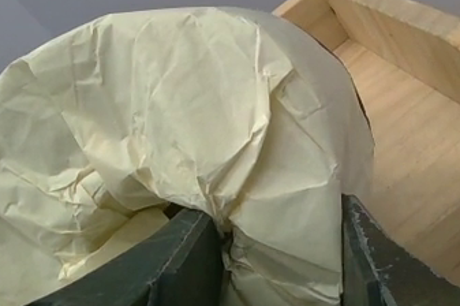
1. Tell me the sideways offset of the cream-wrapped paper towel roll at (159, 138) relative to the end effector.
1.0 in left, roughly.
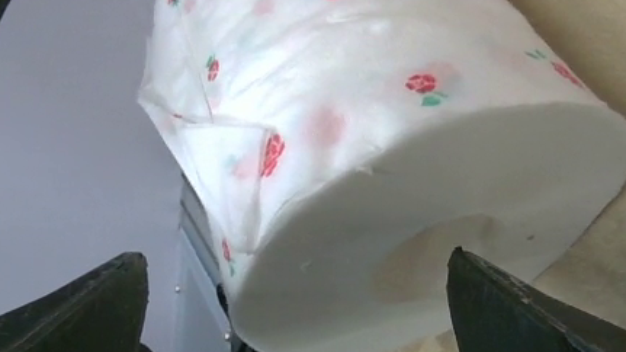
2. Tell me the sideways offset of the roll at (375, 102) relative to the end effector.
0.6 in right, roughly.
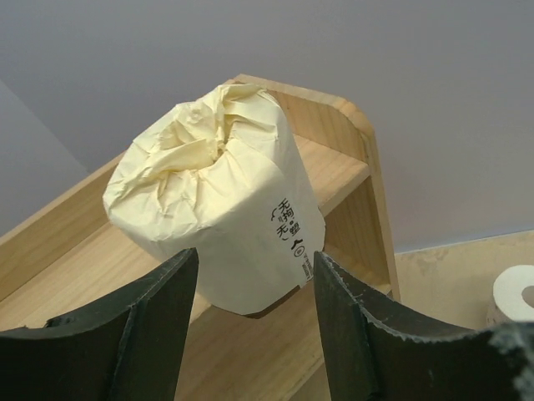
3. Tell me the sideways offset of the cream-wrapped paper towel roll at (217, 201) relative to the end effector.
0.7 in left, roughly.
